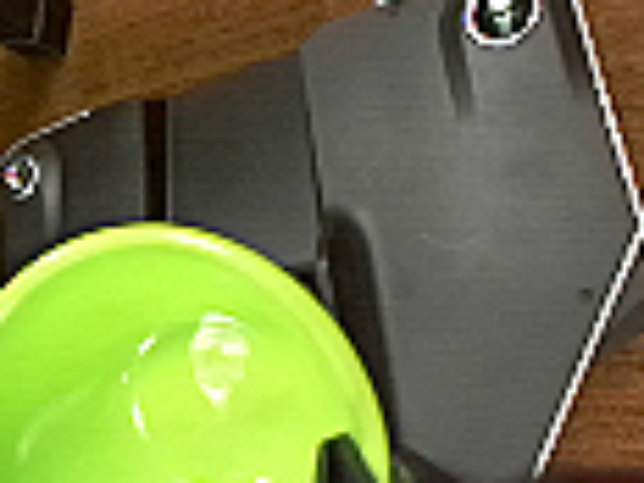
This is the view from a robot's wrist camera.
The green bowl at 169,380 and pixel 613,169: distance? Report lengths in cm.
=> approx. 34.9 centimeters
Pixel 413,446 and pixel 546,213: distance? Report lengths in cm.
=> approx. 20.0 centimeters
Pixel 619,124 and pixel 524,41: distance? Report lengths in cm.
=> approx. 11.2 centimeters
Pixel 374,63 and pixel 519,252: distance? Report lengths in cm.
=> approx. 20.4 centimeters
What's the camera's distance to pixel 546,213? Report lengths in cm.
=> approx. 38.4 centimeters
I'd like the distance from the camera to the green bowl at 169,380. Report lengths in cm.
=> approx. 16.4 centimeters
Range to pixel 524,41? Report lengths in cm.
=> approx. 40.7 centimeters
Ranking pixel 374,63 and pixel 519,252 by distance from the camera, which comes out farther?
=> pixel 374,63
